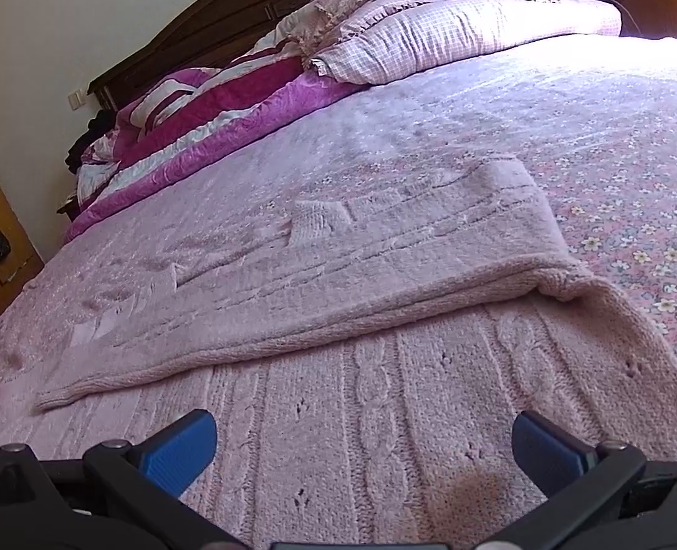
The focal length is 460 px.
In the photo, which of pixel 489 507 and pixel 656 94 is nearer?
pixel 489 507

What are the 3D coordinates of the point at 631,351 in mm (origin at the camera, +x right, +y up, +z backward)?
(114, -28, -154)

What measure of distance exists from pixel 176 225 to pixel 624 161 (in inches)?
25.01

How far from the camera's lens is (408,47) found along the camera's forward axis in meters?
1.14

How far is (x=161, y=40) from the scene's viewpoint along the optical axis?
1.90 meters

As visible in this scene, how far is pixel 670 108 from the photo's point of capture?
0.38 meters

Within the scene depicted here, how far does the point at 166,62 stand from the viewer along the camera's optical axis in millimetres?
1953

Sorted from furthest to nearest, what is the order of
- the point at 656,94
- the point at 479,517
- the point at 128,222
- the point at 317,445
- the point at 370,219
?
the point at 128,222 → the point at 656,94 → the point at 370,219 → the point at 317,445 → the point at 479,517

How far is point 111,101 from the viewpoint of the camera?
2.04 metres

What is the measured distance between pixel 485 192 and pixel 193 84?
1.80 metres

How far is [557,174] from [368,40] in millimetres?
992

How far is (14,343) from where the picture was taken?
0.60m

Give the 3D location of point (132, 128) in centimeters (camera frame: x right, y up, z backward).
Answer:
(-91.8, 66.2, -186.6)

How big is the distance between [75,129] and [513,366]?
8.529ft

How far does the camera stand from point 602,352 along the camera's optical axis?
0.538ft

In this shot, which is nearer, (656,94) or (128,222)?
(656,94)

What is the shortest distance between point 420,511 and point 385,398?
0.198ft

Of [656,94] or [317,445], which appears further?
[656,94]

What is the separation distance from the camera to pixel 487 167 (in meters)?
0.33

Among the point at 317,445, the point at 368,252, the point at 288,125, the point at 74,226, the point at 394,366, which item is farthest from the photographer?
the point at 74,226

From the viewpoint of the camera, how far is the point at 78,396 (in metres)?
0.31

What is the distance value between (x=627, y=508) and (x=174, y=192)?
116.8 centimetres

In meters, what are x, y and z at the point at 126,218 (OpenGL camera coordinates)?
(-0.554, 0.153, -1.125)
